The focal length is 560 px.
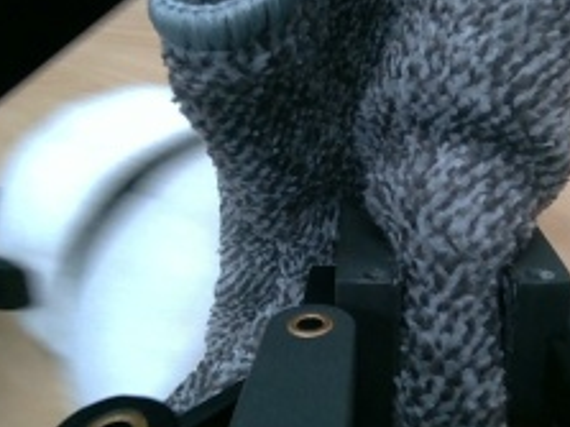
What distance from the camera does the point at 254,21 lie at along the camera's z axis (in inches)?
3.07

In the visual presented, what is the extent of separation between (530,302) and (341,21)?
51 millimetres

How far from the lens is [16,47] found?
699 millimetres

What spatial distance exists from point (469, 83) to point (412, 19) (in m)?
0.014

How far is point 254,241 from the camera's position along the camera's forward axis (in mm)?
100

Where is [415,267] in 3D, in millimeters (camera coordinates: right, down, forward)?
(19, 8, 77)

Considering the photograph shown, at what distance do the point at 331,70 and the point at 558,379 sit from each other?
0.057m

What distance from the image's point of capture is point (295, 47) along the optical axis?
0.267 feet

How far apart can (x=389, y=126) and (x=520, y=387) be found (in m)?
0.042

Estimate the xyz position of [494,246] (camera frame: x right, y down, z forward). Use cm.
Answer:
(2.9, 0.5, 7.4)

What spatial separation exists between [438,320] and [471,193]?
1.8 cm

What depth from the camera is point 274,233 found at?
0.099 metres

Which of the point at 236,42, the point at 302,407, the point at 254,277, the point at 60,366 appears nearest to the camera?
the point at 302,407

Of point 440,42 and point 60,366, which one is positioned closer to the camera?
point 440,42

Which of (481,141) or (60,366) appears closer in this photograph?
(481,141)

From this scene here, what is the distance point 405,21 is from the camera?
3.18 inches

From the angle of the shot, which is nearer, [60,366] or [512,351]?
[512,351]

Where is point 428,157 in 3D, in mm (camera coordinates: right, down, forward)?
(21, -8, 78)

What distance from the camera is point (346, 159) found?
0.313ft

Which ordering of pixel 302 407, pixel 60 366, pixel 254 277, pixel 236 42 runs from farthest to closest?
pixel 60 366
pixel 254 277
pixel 236 42
pixel 302 407

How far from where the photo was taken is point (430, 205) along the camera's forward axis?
3.01 inches

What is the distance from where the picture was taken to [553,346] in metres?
0.070

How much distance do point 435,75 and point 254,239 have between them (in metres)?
0.043
